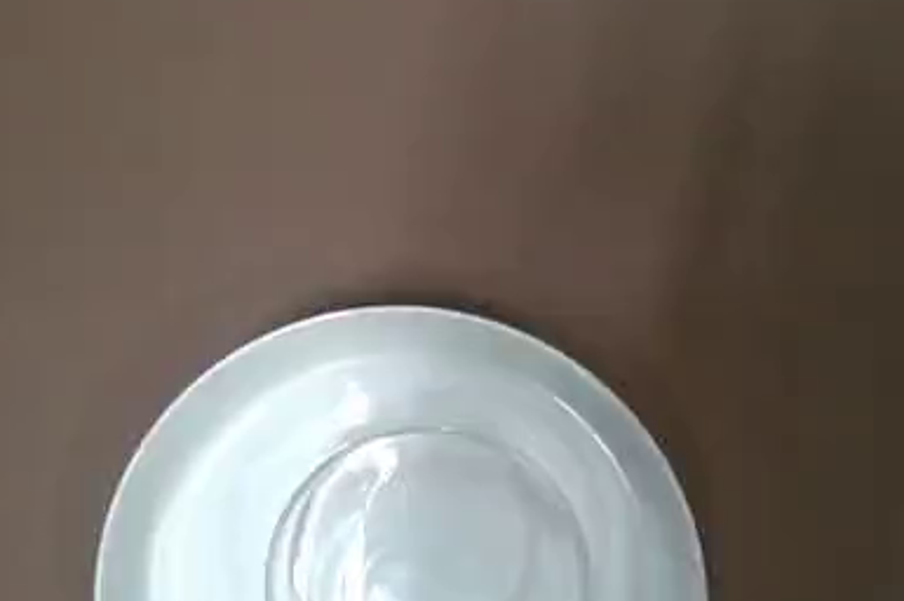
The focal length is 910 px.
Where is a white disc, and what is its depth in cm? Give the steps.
Pixel: (433, 534)
Opposite edges: (97, 596), (705, 596)
Apparent size = 705 - 97 = 608 px
Real size: about 18.3 cm
Distance = focal length * real size / apparent size = 910 * 18.3 / 608 = 27.4 cm
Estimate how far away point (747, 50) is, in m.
0.275
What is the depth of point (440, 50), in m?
0.276
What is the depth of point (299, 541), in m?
0.279
